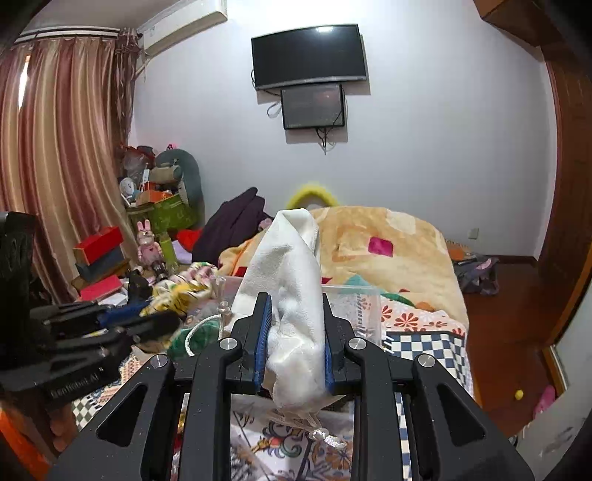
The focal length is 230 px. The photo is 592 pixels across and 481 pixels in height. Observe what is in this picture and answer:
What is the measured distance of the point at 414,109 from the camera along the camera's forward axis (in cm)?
111.7

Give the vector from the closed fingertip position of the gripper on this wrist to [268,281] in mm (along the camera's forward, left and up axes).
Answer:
(3, 13, 16)

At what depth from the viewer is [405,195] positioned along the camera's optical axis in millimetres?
1397

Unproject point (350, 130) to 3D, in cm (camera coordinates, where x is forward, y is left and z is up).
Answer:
(130.8, -39.7, 74.2)

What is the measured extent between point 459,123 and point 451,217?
68.9 cm

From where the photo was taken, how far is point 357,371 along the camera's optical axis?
6.8cm

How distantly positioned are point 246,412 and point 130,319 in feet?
0.516

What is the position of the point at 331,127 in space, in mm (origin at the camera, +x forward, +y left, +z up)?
(1299, -266, 748)

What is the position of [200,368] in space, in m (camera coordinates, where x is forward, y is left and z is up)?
(0.063, 0.029, -0.040)

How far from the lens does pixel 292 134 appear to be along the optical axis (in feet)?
4.655

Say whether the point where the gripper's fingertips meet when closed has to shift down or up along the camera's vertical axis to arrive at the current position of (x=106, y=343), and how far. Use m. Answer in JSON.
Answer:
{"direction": "down", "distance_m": 0.021}

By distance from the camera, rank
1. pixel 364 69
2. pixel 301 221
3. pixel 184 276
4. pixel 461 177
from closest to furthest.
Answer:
pixel 301 221 → pixel 184 276 → pixel 364 69 → pixel 461 177

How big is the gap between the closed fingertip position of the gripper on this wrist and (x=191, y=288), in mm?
77

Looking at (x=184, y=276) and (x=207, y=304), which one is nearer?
(x=207, y=304)

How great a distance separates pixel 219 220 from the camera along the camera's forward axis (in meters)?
0.959

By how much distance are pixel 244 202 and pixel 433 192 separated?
49.10 inches

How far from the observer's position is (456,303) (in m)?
0.459

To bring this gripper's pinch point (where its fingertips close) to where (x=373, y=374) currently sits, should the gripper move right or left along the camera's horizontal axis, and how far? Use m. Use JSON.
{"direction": "right", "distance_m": 0.025}

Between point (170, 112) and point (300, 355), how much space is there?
6.963 ft

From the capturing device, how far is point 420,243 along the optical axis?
687mm

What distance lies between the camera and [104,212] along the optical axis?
1350mm

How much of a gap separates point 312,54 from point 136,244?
6.203ft

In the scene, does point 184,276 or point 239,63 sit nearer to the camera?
point 184,276

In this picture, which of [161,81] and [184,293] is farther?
[161,81]

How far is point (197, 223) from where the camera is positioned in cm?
184.9

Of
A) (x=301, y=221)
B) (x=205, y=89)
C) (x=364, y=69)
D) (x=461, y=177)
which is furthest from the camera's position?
(x=205, y=89)

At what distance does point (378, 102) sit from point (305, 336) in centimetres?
154.6
